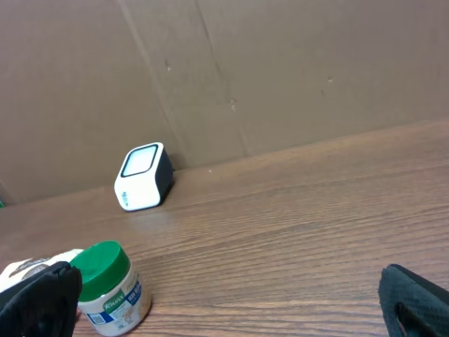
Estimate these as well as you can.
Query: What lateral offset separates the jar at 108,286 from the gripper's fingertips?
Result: left 12.8 cm
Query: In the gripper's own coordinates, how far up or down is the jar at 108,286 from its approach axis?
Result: down 16.2 cm
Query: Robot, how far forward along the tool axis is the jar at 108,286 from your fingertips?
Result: roughly 15.2 cm
